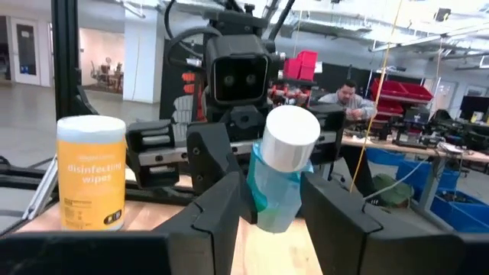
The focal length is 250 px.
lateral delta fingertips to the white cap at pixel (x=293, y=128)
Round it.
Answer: Right 1cm.
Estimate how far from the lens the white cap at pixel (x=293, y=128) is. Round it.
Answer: 10cm.
